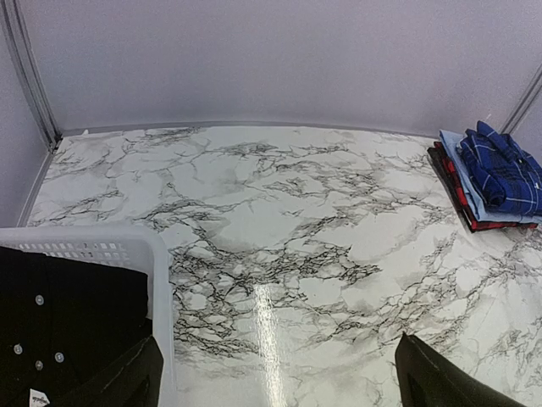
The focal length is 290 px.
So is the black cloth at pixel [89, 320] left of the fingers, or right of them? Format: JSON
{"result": "left"}
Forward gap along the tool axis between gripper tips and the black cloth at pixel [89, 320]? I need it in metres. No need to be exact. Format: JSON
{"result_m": 0.11}
